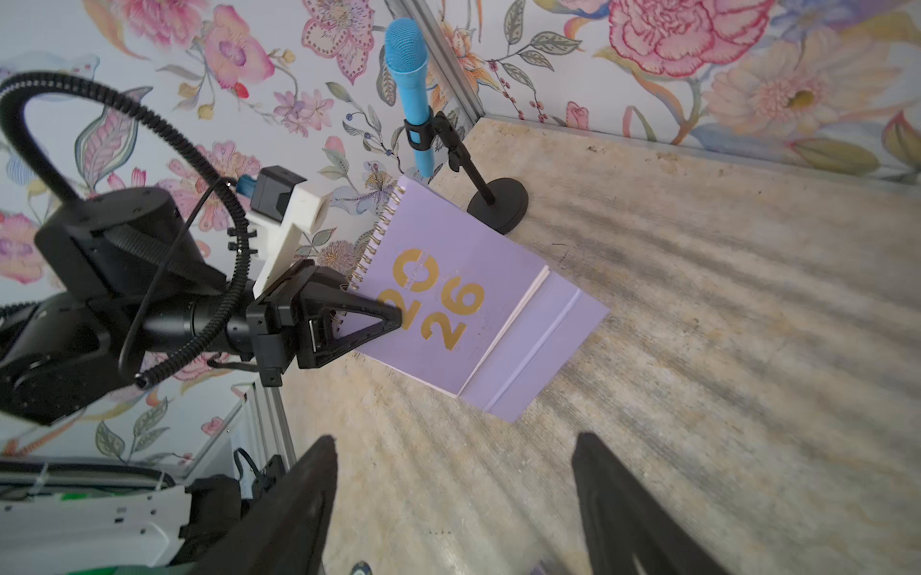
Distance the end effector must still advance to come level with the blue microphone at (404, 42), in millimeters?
Estimated 346 millimeters.
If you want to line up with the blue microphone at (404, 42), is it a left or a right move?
Confirmed: left.
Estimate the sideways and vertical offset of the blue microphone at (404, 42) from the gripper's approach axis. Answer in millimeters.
You'd move 51 millimeters left and 142 millimeters up.
